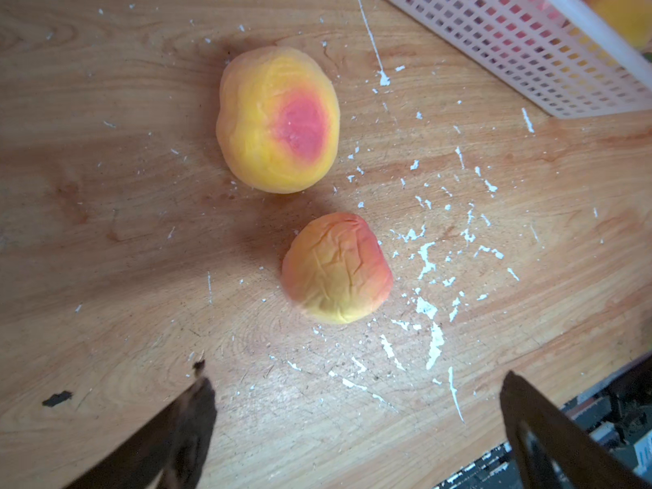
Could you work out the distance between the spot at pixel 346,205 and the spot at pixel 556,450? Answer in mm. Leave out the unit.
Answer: 185
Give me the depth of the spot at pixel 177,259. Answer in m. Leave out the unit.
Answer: 0.197
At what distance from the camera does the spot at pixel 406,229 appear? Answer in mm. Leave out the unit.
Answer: 239
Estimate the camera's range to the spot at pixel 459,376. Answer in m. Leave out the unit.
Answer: 0.250
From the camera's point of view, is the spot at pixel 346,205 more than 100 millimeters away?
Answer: Yes.
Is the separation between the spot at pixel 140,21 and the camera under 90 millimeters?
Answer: No.
